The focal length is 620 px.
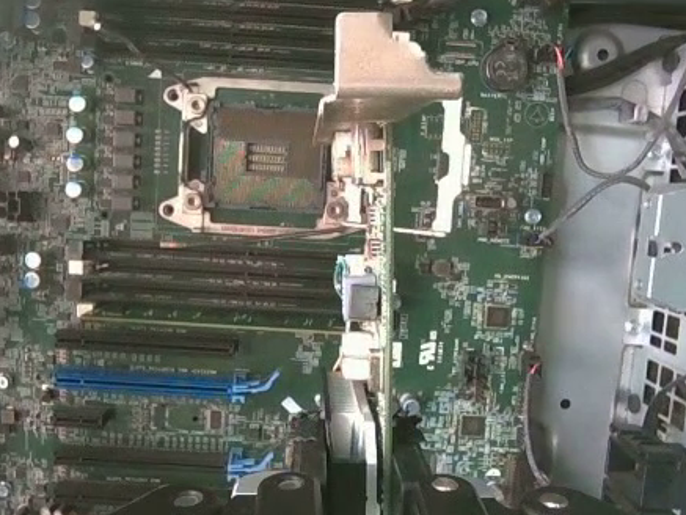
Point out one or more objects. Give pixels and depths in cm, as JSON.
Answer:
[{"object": "bare processor socket", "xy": [259, 165], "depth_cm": 30.3}, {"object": "gpu", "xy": [352, 416], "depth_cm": 14.5}]

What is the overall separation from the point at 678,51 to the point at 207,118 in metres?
0.243

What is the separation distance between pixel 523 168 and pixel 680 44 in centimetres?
10.5

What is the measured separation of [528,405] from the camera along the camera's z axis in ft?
0.965

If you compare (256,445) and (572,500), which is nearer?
(572,500)

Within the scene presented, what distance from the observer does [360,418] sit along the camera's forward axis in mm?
143

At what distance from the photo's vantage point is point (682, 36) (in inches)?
12.59

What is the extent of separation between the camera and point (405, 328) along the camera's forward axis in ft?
1.042

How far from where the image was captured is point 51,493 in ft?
1.042

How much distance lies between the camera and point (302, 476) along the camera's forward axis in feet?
0.369

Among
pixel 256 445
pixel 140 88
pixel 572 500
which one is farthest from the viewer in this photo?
pixel 256 445

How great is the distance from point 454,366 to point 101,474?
19.3cm

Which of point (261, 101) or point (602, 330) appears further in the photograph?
point (602, 330)

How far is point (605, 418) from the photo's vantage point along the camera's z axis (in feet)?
1.129

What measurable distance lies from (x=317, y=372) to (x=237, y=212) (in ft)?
0.299

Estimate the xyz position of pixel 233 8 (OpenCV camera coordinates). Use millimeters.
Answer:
(-53, -120, 295)

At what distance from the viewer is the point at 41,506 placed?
1.042 ft

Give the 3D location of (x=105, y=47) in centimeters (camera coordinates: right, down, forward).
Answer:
(-11.5, -10.2, 29.5)
